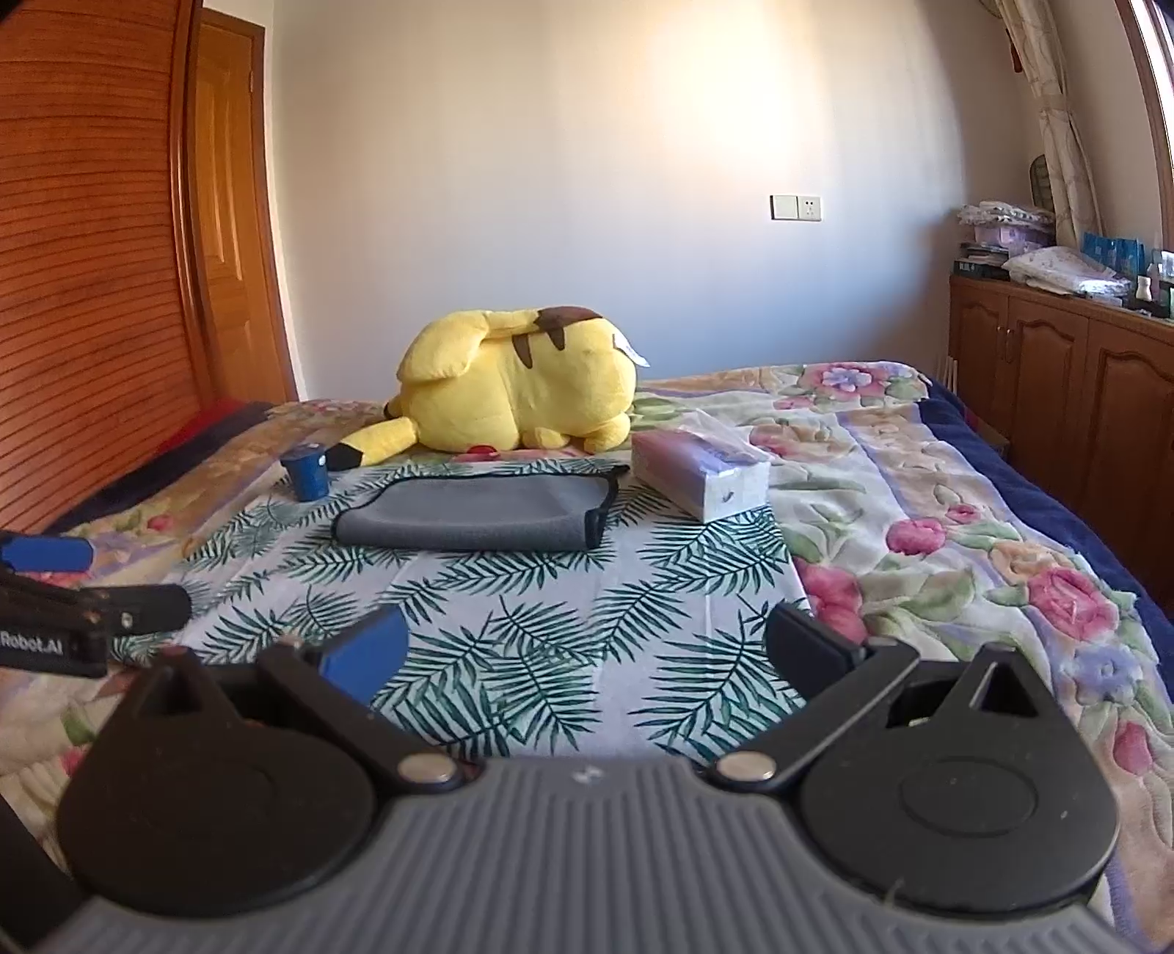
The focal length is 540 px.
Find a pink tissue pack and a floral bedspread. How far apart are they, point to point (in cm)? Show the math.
Pink tissue pack: pixel (715, 475), depth ≈ 52.0 cm
Floral bedspread: pixel (902, 541), depth ≈ 49.9 cm
Difference across the image ≈ 21.6 cm
Depth difference = 52.0 - 49.9 = 2.1 cm
Total distance = √(difference across the image² + depth difference²) = √(21.6² + 2.1²) = 21.7 cm
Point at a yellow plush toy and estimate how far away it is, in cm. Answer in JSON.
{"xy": [536, 376], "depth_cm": 80.3}
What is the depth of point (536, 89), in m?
1.444
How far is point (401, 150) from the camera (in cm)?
156.6
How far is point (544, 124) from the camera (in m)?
1.497
